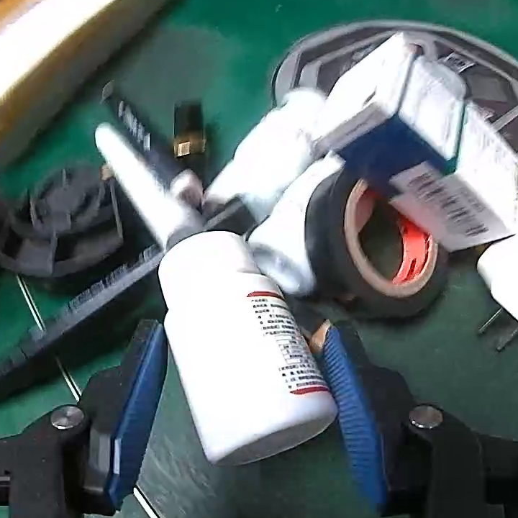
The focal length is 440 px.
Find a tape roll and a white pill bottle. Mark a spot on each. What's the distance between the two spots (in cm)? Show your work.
Tape roll: pixel (342, 207), depth ≈ 15.6 cm
White pill bottle: pixel (257, 396), depth ≈ 9.7 cm
Gap in the image plane ≈ 5.5 cm
Depth gap = 15.6 - 9.7 = 5.9 cm
Distance = √(gap in the image plane² + depth gap²) = √(5.5² + 5.9²) = 8.1 cm
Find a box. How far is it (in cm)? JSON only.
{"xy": [401, 122], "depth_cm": 13.3}
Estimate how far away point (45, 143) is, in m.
0.28
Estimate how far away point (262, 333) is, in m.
0.11
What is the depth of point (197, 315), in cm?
11.5
